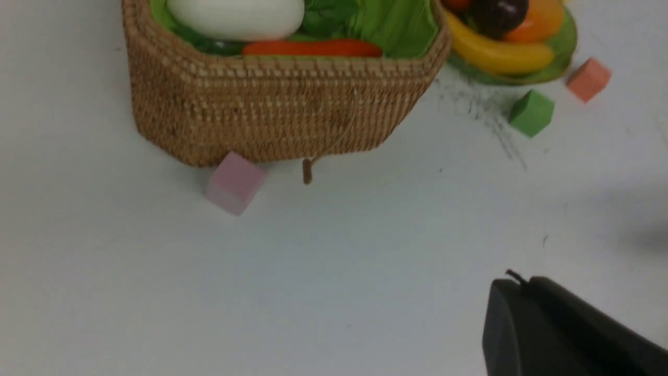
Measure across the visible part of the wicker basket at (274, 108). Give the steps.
Actual span ≈ 24.2 cm
Edges: (131, 83), (430, 83)
Apparent span = 430 − 131 = 299 px
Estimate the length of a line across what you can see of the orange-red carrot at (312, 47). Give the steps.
Actual span ≈ 13.4 cm
Edges: (245, 46), (379, 48)
Apparent span = √((379 − 245)² + (48 − 46)²) = 134 px
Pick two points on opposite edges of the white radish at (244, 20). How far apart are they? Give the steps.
Actual span ≈ 11.8 cm
Edges: (179, 20), (301, 20)
Apparent span = 301 − 179 = 122 px
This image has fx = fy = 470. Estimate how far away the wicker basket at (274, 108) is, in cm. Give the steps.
Depth = focal length × actual span ÷ apparent span = 470 × 24.2 ÷ 299 = 38.0 cm
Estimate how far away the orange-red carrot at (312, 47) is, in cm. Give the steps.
Depth = focal length × actual span ÷ apparent span = 470 × 13.4 ÷ 134 = 47.0 cm
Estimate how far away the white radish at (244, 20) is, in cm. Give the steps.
Depth = focal length × actual span ÷ apparent span = 470 × 11.8 ÷ 122 = 45.5 cm
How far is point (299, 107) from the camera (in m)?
0.376
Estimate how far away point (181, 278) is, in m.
0.376
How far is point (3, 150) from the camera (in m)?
0.377
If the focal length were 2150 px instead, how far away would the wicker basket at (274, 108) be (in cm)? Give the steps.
Depth = focal length × actual span ÷ apparent span = 2150 × 24.2 ÷ 299 = 174.0 cm
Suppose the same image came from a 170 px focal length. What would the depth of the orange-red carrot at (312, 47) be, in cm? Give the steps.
Depth = focal length × actual span ÷ apparent span = 170 × 13.4 ÷ 134 = 17.0 cm
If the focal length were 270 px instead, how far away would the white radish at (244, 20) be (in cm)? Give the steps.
Depth = focal length × actual span ÷ apparent span = 270 × 11.8 ÷ 122 = 26.1 cm
